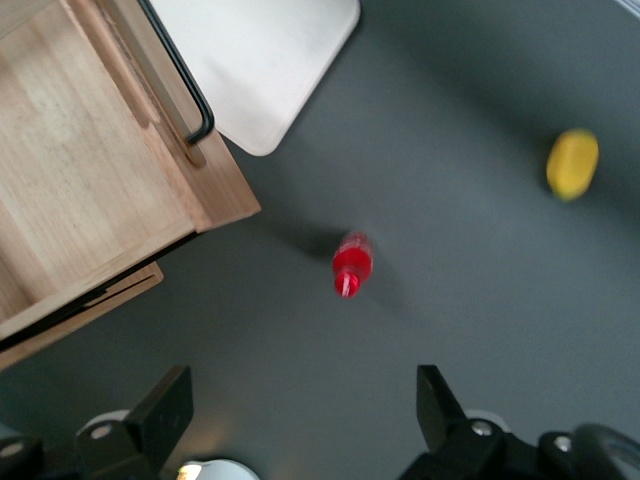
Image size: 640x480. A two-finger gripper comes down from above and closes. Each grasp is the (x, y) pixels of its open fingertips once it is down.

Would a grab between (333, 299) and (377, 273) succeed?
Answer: Yes

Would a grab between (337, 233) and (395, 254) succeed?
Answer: No

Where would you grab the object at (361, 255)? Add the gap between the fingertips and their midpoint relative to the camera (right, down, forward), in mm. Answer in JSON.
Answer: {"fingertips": [[322, 263], [376, 290]], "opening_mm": 70, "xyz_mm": [29, 43, 454]}

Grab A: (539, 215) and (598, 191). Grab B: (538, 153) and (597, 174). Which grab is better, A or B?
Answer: B

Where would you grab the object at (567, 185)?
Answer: [[540, 183], [599, 152]]

